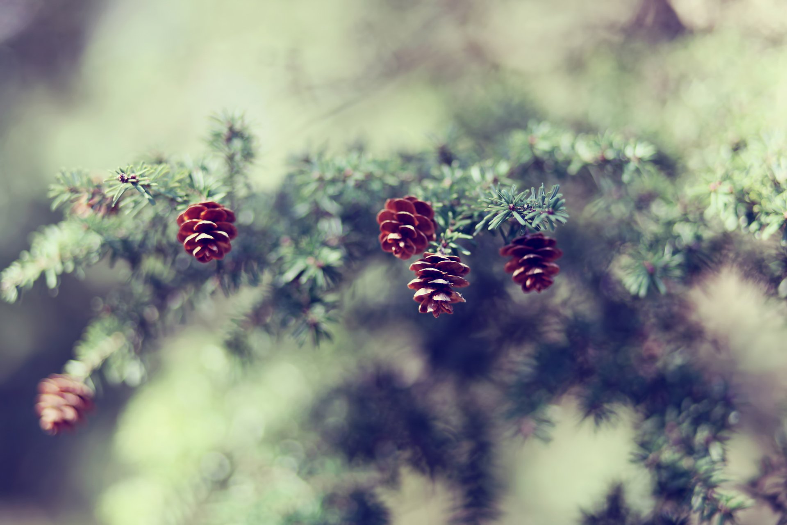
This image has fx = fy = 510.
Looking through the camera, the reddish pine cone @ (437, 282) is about 6.7 in away.
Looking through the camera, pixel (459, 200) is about 8.0 in away.
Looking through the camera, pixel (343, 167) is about 8.6 in away.
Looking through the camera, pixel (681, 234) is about 8.8 in away.
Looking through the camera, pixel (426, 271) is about 6.8 in away.
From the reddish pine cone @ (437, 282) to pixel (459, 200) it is 1.9 in.
